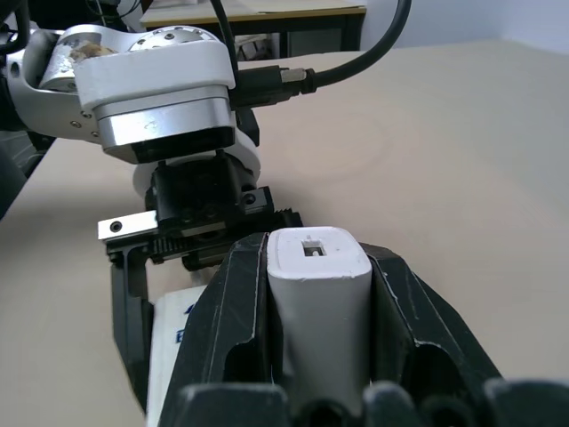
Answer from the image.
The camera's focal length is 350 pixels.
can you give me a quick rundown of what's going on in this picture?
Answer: a dark gripper in the foreground is holding a white, rounded block with a small slot in its end. behind it, a white and silver robot arm with a black gripper and a cable plugged into it is by another white item. it all looks to be over a big, mostly empty table.
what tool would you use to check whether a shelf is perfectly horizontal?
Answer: a spirit level
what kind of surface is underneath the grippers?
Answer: it's a plain, smooth beige tabletop.
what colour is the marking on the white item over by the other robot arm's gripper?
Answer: blue
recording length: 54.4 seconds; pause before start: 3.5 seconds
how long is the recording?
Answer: the recording is 54.4 seconds long.
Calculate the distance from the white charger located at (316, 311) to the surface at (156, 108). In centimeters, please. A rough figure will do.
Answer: 8cm
